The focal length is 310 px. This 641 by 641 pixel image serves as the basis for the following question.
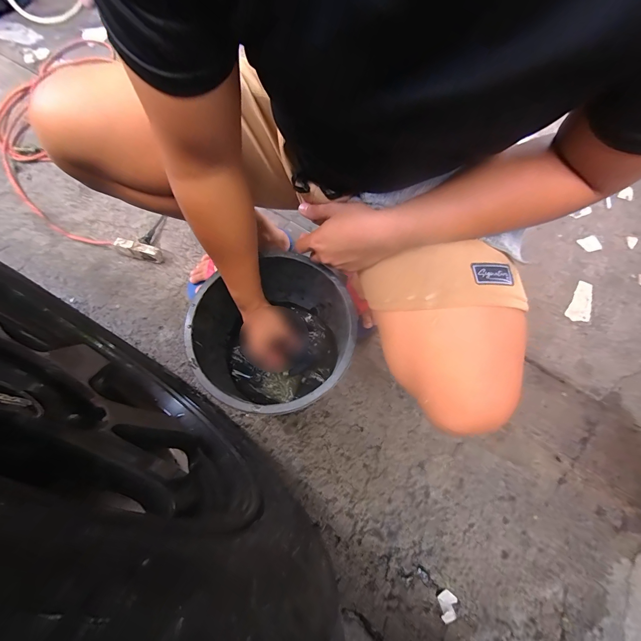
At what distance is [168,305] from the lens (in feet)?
2.457

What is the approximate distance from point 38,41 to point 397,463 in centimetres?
184.6

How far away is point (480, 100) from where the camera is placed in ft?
0.688

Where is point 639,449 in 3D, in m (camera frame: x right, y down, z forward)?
(0.665, 0.269, 0.653)

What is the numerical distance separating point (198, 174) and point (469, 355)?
0.372m

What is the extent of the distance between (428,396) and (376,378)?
320 mm

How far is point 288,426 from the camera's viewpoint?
0.646m

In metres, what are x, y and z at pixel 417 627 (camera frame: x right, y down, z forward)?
(0.162, 0.515, 0.525)

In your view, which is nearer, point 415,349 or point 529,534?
point 415,349

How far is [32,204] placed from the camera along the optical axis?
33.37 inches

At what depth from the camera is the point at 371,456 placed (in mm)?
630

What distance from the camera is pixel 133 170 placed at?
0.444 meters

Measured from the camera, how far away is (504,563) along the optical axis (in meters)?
0.563

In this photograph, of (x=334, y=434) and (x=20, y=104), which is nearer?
(x=334, y=434)

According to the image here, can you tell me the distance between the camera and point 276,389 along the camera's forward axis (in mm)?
639

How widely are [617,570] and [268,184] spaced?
92.0 cm

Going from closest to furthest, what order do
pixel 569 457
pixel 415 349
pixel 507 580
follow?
pixel 415 349 < pixel 507 580 < pixel 569 457

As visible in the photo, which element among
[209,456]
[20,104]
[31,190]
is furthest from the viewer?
[20,104]

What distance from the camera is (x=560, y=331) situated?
0.758m

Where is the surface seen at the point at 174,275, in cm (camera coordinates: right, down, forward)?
(-36.4, -11.3, 77.9)

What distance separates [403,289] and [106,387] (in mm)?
491

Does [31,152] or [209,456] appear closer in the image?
[209,456]

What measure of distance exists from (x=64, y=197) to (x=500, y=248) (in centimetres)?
106.3
